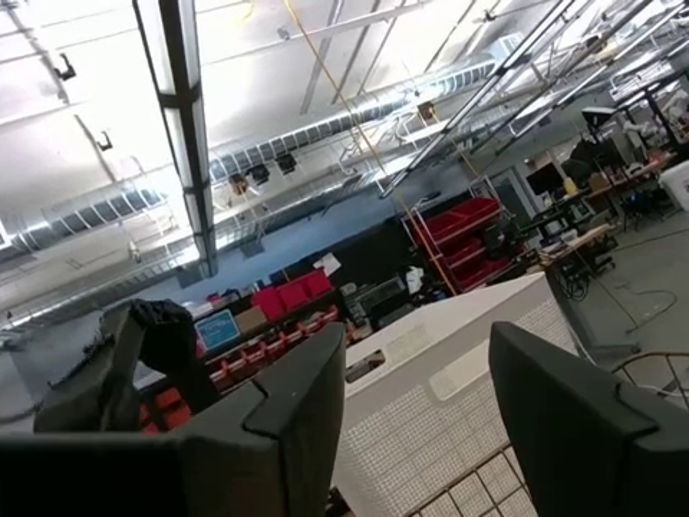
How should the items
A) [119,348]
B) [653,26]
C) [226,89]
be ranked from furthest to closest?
[653,26] > [226,89] > [119,348]

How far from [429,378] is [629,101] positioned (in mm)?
5677

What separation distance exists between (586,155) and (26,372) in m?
6.291

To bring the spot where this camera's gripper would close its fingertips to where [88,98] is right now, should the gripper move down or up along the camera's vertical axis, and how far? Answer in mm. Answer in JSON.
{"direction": "up", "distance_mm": 1079}

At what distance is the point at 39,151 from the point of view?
341.7 cm

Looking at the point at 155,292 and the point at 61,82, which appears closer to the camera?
the point at 61,82

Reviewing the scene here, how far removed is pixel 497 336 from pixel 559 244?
3152 mm

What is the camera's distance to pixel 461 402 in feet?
1.454

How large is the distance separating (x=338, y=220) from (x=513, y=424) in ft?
17.167

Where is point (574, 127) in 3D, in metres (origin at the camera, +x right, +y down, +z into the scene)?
(2.596, -1.477, 5.067)

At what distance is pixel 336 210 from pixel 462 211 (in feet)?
4.660

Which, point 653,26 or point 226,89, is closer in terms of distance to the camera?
point 226,89

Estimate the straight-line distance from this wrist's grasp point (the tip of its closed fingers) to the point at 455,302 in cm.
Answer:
61.4

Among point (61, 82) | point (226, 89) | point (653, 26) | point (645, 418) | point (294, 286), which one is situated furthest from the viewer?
point (653, 26)

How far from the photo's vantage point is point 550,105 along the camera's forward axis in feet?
16.616

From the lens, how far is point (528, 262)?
2.819m

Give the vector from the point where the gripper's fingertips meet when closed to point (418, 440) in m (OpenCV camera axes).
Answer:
(0.052, 0.150, 0.318)

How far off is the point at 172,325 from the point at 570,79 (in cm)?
554.0

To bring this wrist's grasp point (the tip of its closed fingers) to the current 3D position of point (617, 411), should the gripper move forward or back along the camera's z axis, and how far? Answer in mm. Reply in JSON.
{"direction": "back", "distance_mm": 48}

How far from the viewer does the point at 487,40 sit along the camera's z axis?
4.855m

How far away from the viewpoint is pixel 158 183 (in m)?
3.943

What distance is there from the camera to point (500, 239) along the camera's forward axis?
4863 mm

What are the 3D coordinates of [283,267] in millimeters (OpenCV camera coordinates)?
(-655, 104, 5136)

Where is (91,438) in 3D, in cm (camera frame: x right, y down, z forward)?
(-2.0, 1.4, 3.7)

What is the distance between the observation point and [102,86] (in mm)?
3127

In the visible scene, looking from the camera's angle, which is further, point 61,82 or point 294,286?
point 61,82

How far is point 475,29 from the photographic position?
15.054 ft
